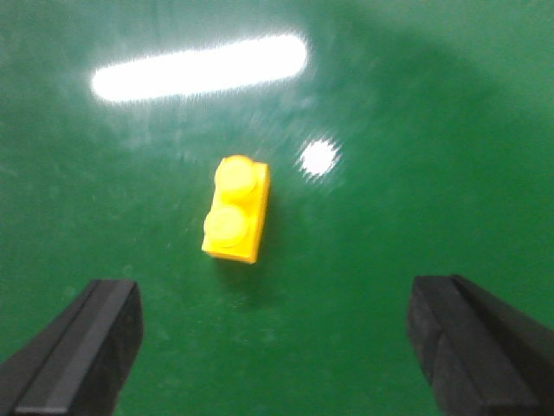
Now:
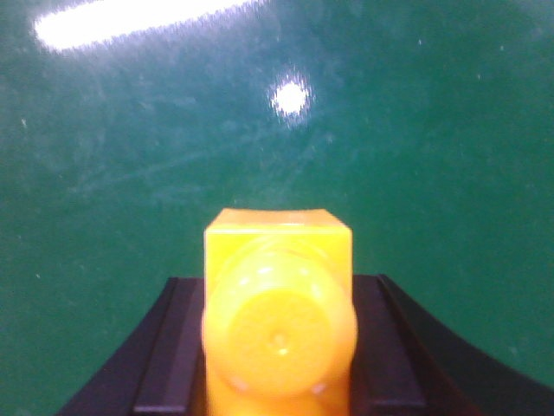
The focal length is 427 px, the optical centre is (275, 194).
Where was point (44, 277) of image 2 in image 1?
[98, 199]
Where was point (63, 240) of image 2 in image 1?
[114, 175]
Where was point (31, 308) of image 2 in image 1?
[87, 219]
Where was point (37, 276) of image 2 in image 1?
[94, 198]
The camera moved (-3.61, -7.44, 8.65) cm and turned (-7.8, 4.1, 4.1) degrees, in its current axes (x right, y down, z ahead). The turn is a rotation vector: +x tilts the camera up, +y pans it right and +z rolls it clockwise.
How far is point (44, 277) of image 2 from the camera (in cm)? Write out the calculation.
Same point in image 1: (98, 199)
Lens distortion: small
With the camera's turn undone = (98, 199) rotated by (7.8, -4.1, -4.1) degrees = (59, 154)
Shift in y = 154 - 277 = -123 px
Pixels from centre = 154 - 194 = -40 px
Depth = (focal length * move down - pixels from centre * move ahead) / shift = (427 * (-7.44) - (-40) * 8.65) / (-123) = (-3176.88 - (-346)) / (-123) = -2830.88 / (-123) = 23.0 cm
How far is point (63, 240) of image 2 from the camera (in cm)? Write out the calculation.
Same point in image 1: (114, 175)
Lens distortion: small
With the camera's turn undone = (114, 175) rotated by (7.8, -4.1, -4.1) degrees = (72, 128)
Shift in y = 128 - 240 = -112 px
Pixels from centre = 128 - 194 = -66 px
Depth = (focal length * move down - pixels from centre * move ahead) / shift = (427 * (-7.44) - (-66) * 8.65) / (-112) = (-3176.88 - (-570.9)) / (-112) = -2605.98 / (-112) = 23.3 cm
